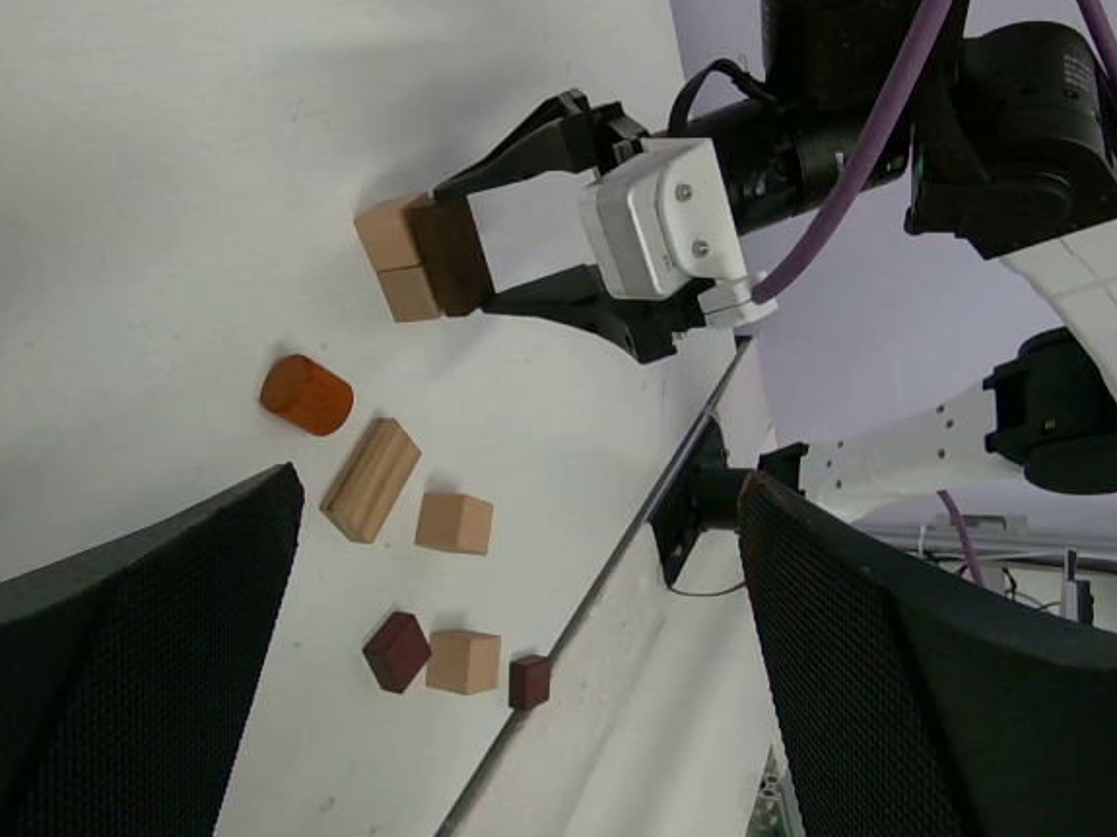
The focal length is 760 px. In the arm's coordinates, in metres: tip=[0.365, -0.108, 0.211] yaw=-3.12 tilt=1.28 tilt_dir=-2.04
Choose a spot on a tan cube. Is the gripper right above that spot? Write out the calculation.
Tan cube: at (455, 521)
Spot straight below the gripper: (29, 478)
Offset right in the image ≈ 0.207 m
Offset up in the image ≈ -0.018 m
Image right, in the arm's axes = (cos(yaw), sin(yaw)) = (cos(-3.12), sin(-3.12)) = (-1.000, -0.022)
Image up, in the arm's axes = (-sin(yaw), cos(yaw)) = (0.022, -1.000)
Move = offset right · image right + offset up · image up = 0.207 · (-1.000, -0.022) + (-0.018) · (0.022, -1.000) = (-0.207, 0.013) m
Target = tip + move = (0.365, -0.108) + (-0.207, 0.013) = (0.158, -0.095) m
Length of the move = √((-0.207)² + 0.013²) = 0.207 m
Lined up (within 0.02 m)? 0.207 ≥ 0.02, so no
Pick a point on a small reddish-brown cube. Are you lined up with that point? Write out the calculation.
Small reddish-brown cube: at (399, 649)
Spot straight below the gripper: (29, 478)
Offset right in the image ≈ 0.179 m
Offset up in the image ≈ -0.085 m
Image right, in the arm's axes = (cos(yaw), sin(yaw)) = (cos(-3.12), sin(-3.12)) = (-1.000, -0.022)
Image up, in the arm's axes = (-sin(yaw), cos(yaw)) = (0.022, -1.000)
Move = offset right · image right + offset up · image up = 0.179 · (-1.000, -0.022) + (-0.085) · (0.022, -1.000) = (-0.181, 0.081) m
Target = tip + move = (0.365, -0.108) + (-0.181, 0.081) = (0.184, -0.027) m
Length of the move = √((-0.181)² + 0.081²) = 0.198 m
Lined up (within 0.02 m)? 0.198 ≥ 0.02, so no
